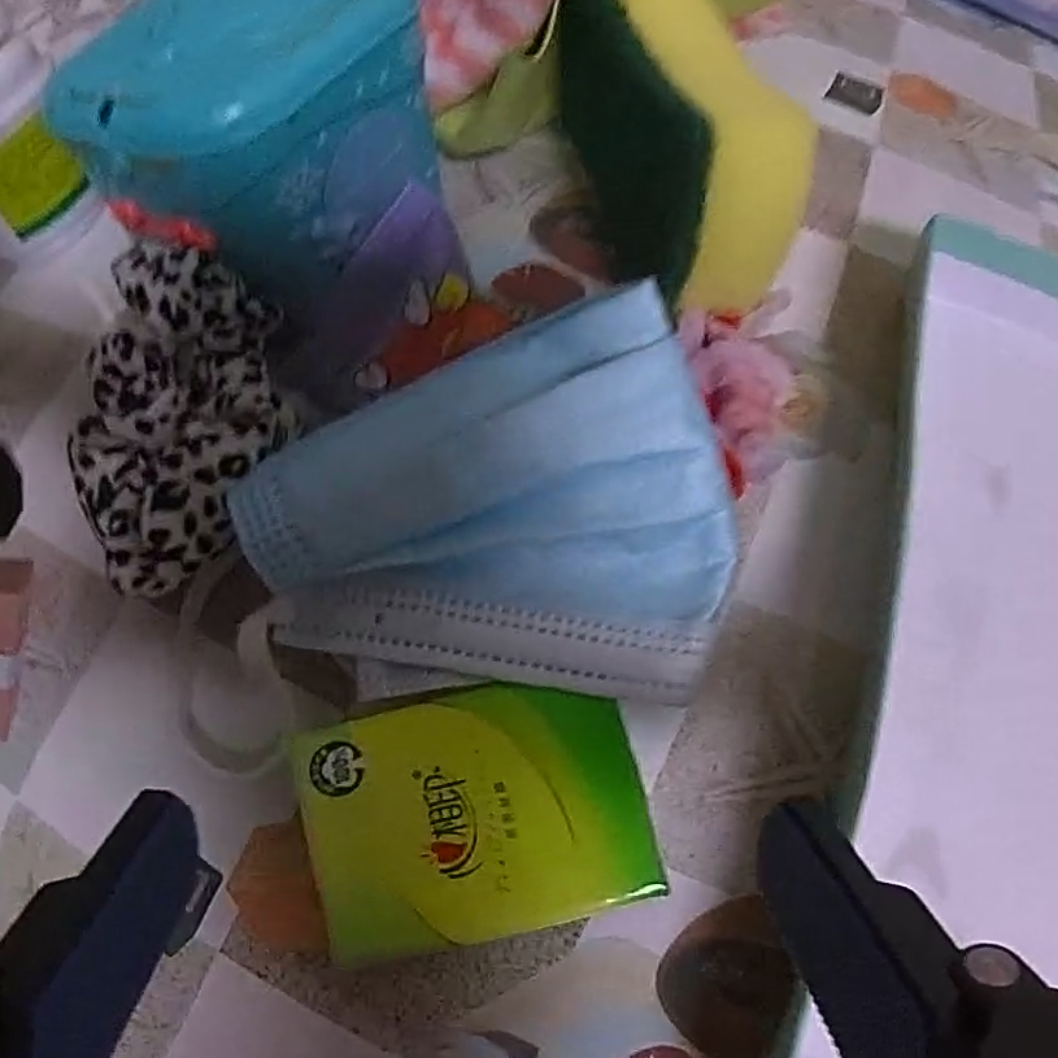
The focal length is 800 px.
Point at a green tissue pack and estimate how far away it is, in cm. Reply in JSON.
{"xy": [475, 819], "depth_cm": 13.8}
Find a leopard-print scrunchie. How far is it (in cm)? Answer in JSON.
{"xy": [169, 456], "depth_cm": 16.1}
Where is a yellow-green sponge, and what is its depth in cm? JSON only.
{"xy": [676, 118], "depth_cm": 13.8}
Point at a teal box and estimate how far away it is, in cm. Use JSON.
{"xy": [260, 131], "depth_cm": 14.1}
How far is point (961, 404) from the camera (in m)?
0.181
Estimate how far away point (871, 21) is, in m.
0.257
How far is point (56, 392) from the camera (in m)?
0.219
